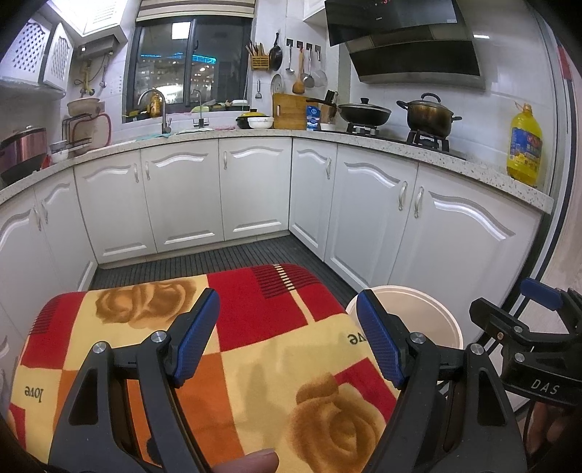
Say how much deeper the spot at (x=182, y=156) sits than the spot at (x=402, y=317). Measure in centimetres. Roughly is fine. Just the number.
Answer: 61
At what distance from the camera does the spot at (x=461, y=261) appear in centimetres? Roughly is fine. Just the number.
Answer: 54
Could you estimate how far the spot at (x=278, y=152) is from the camera in centimetres? Roughly is fine. Just the number.
Answer: 135
Which has the larger depth value, the spot at (x=267, y=275) or the spot at (x=321, y=374)?
Answer: spot at (x=267, y=275)
the depth at the spot at (x=386, y=270) in centimetres? Roughly is fine. Just the number.
Answer: 85
How far are the spot at (x=278, y=152) and the spot at (x=386, y=270) from each other in centimetres? Roughly is fine. Just the number.
Answer: 96
